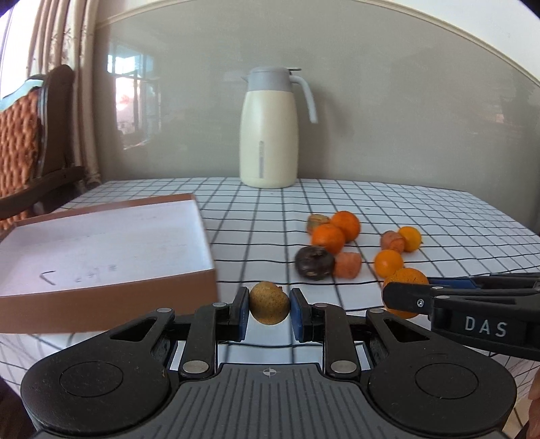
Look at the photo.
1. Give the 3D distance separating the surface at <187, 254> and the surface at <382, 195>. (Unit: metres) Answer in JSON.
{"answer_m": 0.440}
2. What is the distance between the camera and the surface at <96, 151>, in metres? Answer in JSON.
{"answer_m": 0.637}
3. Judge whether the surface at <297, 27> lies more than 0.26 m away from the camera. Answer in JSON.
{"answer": true}
